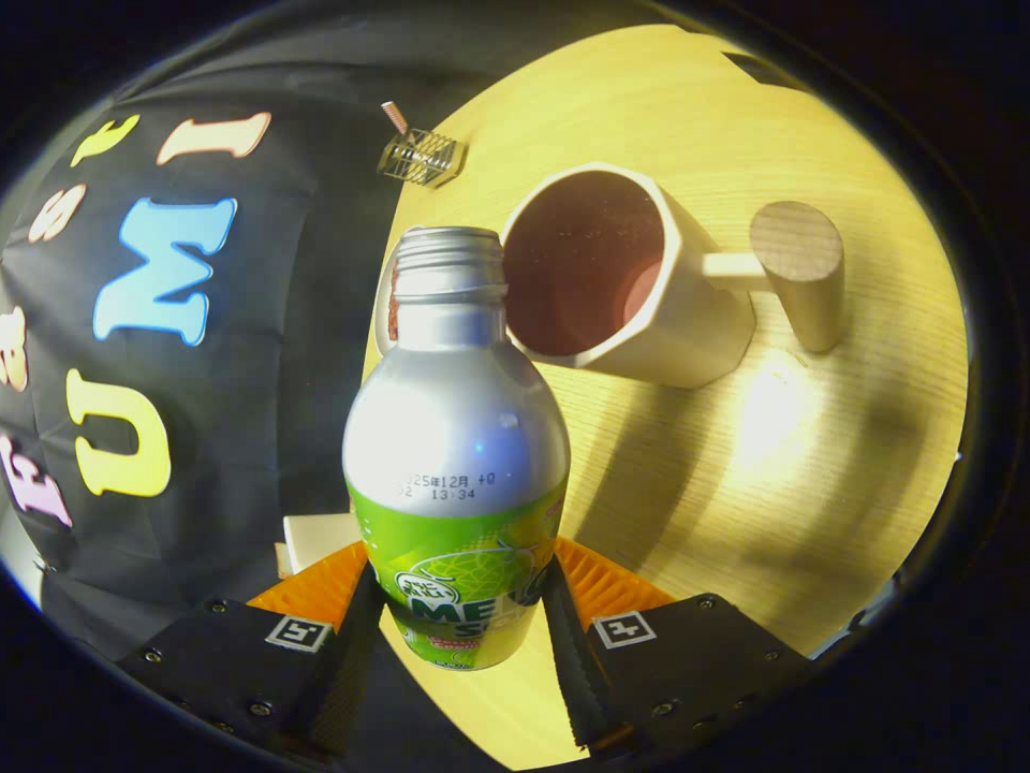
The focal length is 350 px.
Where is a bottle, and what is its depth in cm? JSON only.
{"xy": [455, 433], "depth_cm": 7.7}
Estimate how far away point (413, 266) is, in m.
0.079
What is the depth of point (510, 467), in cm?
7.9
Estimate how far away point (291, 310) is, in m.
0.643
